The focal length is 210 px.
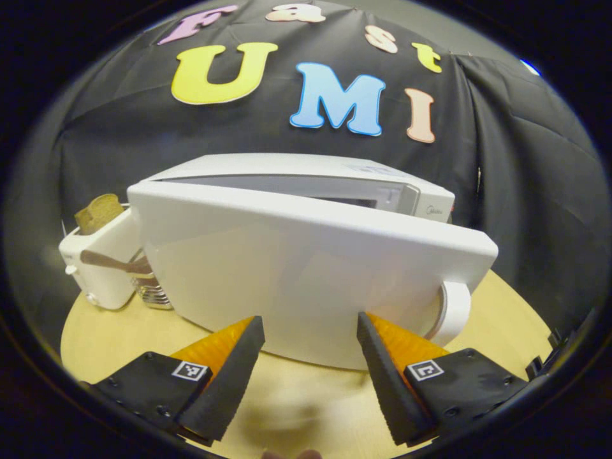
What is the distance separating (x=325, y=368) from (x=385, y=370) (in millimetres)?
228

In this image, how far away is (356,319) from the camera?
0.152 m

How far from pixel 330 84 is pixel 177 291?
0.801 m

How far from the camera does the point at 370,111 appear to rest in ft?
2.095

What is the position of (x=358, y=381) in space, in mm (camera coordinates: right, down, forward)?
(75, 250, 208)

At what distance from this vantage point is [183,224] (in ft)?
0.494

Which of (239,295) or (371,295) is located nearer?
(371,295)

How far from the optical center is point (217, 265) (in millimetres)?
163

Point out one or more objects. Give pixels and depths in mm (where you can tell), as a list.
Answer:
- toaster [99,268]
- microwave [297,174]: 212 mm
- small rack [150,289]: 271 mm
- table [310,408]

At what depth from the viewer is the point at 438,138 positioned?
738 mm

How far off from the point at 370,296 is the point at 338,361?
6.04 inches

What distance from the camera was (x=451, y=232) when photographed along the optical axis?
0.109 metres

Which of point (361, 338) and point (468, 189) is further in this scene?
point (468, 189)

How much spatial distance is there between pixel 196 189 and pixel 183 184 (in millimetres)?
24

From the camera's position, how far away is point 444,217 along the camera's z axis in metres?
0.253

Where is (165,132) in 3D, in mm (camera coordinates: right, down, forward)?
(-436, -341, 447)

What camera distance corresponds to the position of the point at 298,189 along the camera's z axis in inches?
8.64

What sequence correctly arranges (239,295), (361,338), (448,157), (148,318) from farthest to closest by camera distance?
(448,157) > (148,318) > (239,295) > (361,338)
